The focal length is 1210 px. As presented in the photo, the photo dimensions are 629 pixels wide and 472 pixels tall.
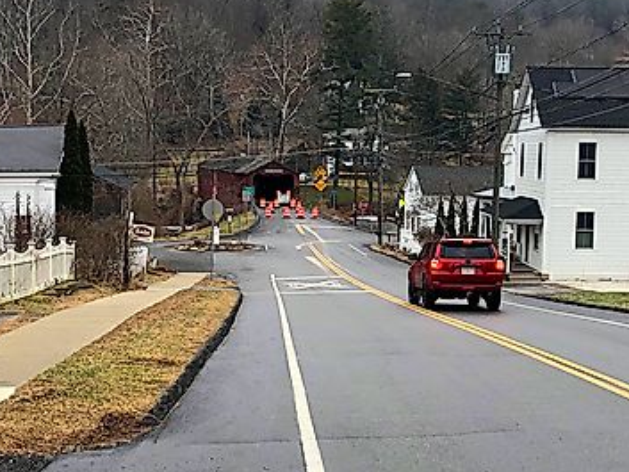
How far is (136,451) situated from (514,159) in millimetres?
55184

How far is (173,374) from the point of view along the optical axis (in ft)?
47.3

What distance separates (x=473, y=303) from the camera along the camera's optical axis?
1192 inches

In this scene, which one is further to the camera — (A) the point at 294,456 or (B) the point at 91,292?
(B) the point at 91,292

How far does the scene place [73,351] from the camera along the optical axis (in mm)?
16598

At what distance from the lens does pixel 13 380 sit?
1366 centimetres

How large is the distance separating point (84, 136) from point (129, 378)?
39.6m

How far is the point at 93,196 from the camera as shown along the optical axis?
56.7 m

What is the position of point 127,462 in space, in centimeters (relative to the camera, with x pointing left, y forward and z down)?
(146, 938, 176)

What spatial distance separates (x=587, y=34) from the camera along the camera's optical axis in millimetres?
69469

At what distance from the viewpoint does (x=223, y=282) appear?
44.8 m

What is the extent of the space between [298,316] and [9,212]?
31.1 metres

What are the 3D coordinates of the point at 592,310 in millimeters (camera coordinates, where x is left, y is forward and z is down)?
(-7241, 31380, 1955)

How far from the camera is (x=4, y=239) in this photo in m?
46.4

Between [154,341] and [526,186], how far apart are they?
4329 cm

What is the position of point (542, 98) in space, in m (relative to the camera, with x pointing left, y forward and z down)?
(-10.57, 56.23, -6.33)

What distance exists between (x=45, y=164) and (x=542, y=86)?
23.3 meters

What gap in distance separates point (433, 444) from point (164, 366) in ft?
19.9

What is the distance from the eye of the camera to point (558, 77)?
57955 millimetres
